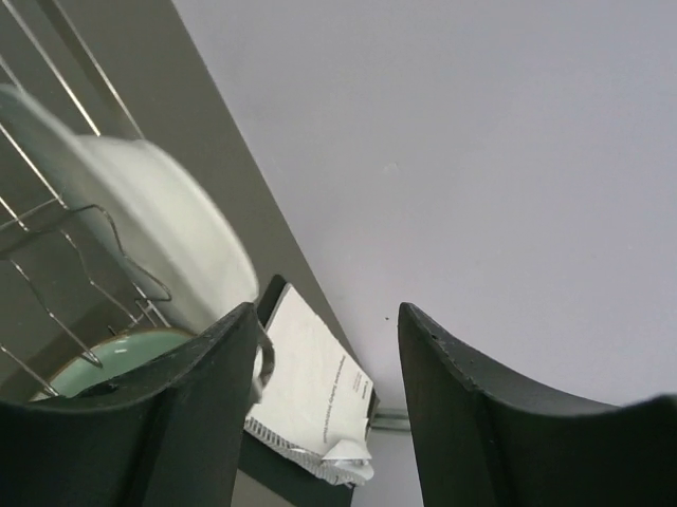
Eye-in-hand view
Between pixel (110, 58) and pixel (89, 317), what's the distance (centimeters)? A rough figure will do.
24 centimeters
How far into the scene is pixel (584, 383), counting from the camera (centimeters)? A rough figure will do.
54 centimeters
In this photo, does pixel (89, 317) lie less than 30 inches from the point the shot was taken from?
Yep
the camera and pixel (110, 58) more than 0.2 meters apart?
Yep
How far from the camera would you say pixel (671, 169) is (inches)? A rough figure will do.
15 inches
